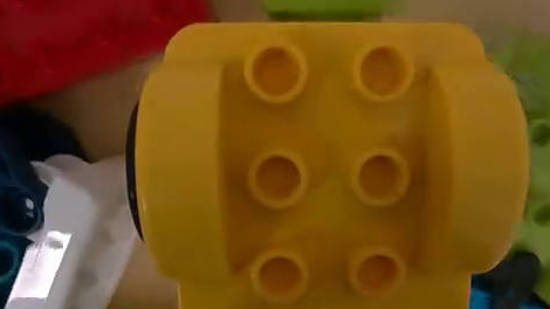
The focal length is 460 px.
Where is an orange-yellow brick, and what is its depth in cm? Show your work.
Location: (332, 169)
Endpoints: (152, 253), (503, 253)
Size in pixels = 503 - 152 = 351 px
Real size ~ 5.3 cm
Distance = focal length * real size / size in pixels = 460 * 5.3 / 351 = 6.9 cm
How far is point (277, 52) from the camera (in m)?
0.07
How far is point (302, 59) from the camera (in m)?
0.07
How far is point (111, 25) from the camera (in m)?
0.12
